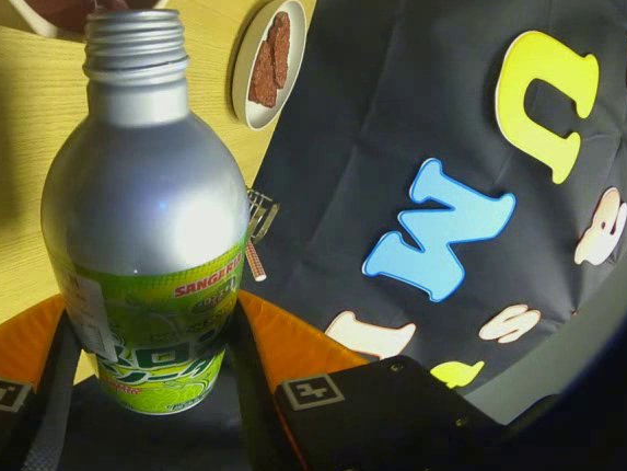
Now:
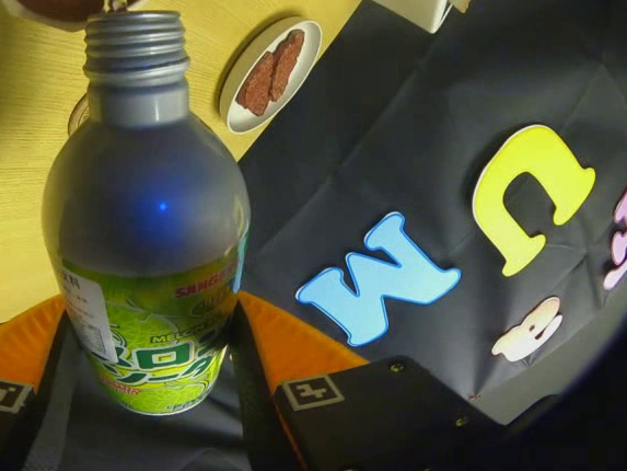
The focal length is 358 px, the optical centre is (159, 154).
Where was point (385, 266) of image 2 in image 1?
[440, 214]
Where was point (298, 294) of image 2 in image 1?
[364, 267]
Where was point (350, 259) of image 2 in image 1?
[403, 217]
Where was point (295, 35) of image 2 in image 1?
[281, 18]
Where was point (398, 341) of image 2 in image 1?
[479, 283]
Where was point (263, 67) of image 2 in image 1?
[263, 57]
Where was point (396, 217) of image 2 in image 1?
[433, 163]
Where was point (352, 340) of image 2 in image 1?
[433, 297]
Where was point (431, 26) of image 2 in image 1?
out of view
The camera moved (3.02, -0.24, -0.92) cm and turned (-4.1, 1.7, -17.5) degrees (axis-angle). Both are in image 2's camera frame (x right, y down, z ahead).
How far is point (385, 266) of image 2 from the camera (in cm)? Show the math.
Match in image 1: (440, 214)
Lens distortion: too large to triangulate
Depth ≈ 62.2 cm
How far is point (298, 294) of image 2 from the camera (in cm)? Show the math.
Match in image 1: (364, 267)
Lens distortion: too large to triangulate
Depth ≈ 72.9 cm
